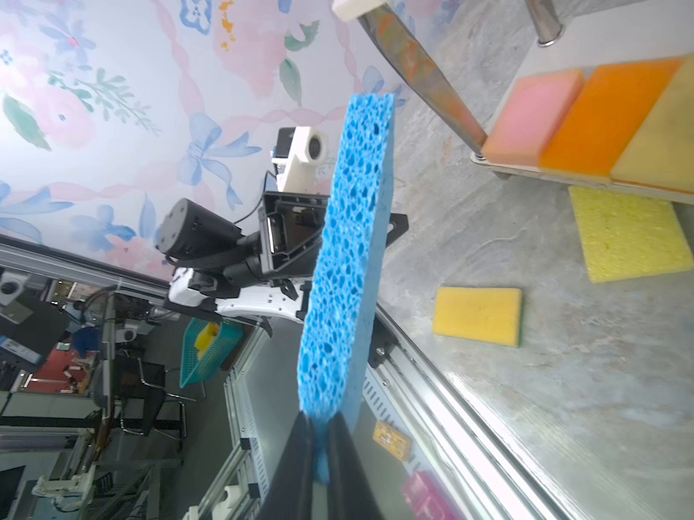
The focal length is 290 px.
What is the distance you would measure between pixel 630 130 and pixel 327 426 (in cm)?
39.9

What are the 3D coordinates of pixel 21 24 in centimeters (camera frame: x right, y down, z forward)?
(-49.3, -33.4, 40.1)

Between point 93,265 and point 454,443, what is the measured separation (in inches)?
30.55

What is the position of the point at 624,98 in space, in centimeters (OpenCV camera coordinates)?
(28.3, -15.5, 32.3)

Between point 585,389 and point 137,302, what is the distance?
91.8cm

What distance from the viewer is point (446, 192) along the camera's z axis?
0.556m

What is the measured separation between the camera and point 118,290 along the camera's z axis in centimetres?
65.8

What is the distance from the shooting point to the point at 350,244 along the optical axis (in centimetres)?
9.9

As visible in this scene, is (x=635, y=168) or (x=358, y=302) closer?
(x=358, y=302)

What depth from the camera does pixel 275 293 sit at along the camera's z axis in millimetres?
523

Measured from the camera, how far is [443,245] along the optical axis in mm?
524

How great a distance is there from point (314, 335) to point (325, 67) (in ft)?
2.310

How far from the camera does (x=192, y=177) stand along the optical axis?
0.617 m

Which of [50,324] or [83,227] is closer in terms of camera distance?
[83,227]

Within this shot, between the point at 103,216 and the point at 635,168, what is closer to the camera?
the point at 635,168

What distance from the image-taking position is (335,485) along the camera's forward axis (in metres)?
0.064

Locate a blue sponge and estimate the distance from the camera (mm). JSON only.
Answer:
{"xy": [349, 253], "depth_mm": 99}

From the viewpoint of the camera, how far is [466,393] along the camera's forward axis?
42.4 centimetres
